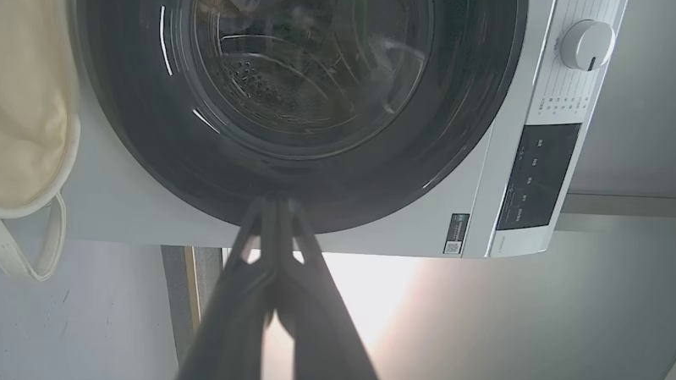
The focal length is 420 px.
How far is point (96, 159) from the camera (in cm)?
57.5
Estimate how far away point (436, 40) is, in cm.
47.3
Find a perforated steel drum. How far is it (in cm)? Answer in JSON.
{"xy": [272, 80], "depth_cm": 53.3}
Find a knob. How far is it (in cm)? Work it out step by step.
Position in the image: (585, 44)
Edges: (576, 68), (593, 20)
Apparent size = √((593 − 576)² + (68 − 20)²) = 51 px
Real size ≈ 5.4 cm
Depth = focal length × real size / apparent size = 420 × 5.4 / 51 = 44.5 cm
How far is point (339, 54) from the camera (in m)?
0.51
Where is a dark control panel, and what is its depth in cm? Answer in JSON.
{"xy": [538, 165], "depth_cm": 53.7}
